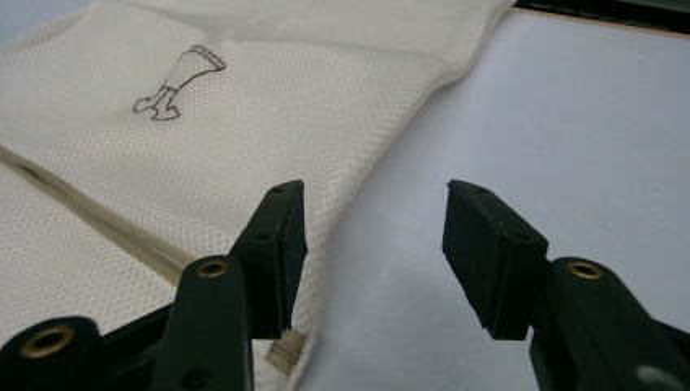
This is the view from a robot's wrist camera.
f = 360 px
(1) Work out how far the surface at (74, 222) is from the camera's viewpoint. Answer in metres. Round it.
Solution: It's about 0.20 metres away.
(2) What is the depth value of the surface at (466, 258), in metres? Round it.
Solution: Estimated at 0.09 metres.
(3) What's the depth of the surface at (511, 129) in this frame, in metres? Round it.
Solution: The surface at (511, 129) sits about 0.24 metres away.
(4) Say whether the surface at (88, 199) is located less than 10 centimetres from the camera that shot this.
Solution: No.
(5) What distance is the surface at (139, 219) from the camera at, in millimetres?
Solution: The depth is 195 millimetres.
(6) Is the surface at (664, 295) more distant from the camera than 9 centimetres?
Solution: Yes.
